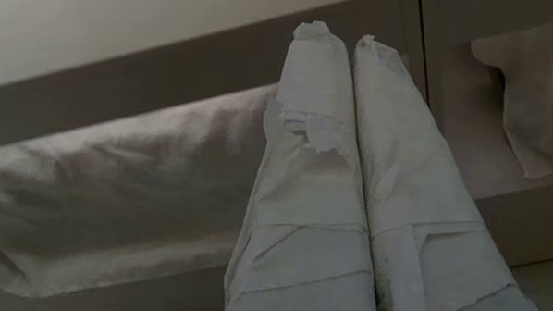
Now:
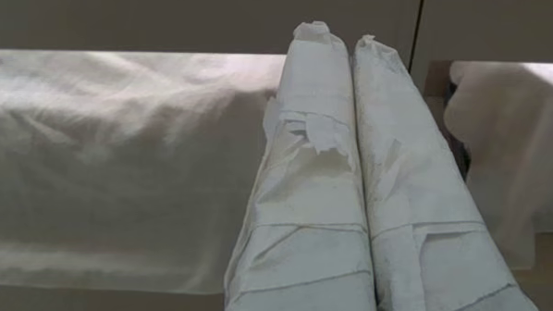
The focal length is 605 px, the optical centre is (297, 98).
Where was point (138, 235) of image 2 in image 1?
[228, 217]
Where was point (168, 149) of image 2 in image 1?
[234, 145]
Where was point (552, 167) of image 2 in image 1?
out of view
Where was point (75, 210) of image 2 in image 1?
[171, 210]
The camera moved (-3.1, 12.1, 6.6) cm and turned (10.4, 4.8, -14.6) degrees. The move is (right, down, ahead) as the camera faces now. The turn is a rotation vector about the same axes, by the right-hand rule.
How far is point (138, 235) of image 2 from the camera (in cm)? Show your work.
Same point in image 1: (228, 217)
Lens distortion: small
With the camera's turn undone = (228, 217) rotated by (-10.4, -4.8, 14.6) degrees = (127, 308)
Disparity in y = 308 - 235 = 73 px
Pixels from centre = 308 - 98 = 210 px
Depth = (focal length · move down - pixels from centre · move ahead) / disparity = (605 · 12.1 - 210 · 6.6) / 73 = (7320.5 - 1386) / 73 = 5934.5 / 73 = 81.3 cm
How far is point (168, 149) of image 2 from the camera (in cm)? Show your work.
Same point in image 1: (234, 145)
Lens distortion: small
With the camera's turn undone = (234, 145) rotated by (-10.4, -4.8, 14.6) degrees = (155, 233)
Disparity in y = 233 - 149 = 84 px
Pixels from centre = 233 - 98 = 135 px
Depth = (focal length · move down - pixels from centre · move ahead) / disparity = (605 · 12.1 - 135 · 6.6) / 84 = (7320.5 - 891) / 84 = 6429.5 / 84 = 76.5 cm
